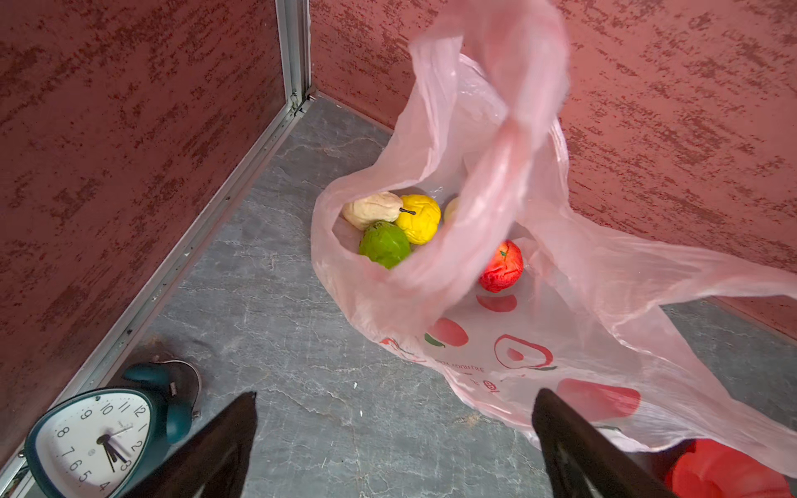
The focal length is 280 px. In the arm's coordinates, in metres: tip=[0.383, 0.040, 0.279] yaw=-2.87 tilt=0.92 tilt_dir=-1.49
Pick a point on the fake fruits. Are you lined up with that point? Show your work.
Fake fruits: pixel (419, 217)
Spot straight below the gripper: (337, 393)
Offset right in the image ≈ 0.090 m
Offset up in the image ≈ 0.199 m
Image right, in the arm's axes = (cos(yaw), sin(yaw)) = (cos(-2.87), sin(-2.87)) = (-0.963, -0.268)
Image up, in the arm's axes = (-sin(yaw), cos(yaw)) = (0.268, -0.963)
Move = offset right · image right + offset up · image up = 0.090 · (-0.963, -0.268) + 0.199 · (0.268, -0.963) = (-0.033, -0.216) m
Goal = tip + move = (0.383, 0.040) + (-0.033, -0.216) = (0.350, -0.176) m
Distance to move = √((-0.033)² + (-0.216)²) = 0.219 m
Lined up (within 0.02 m)? 0.219 ≥ 0.02, so no
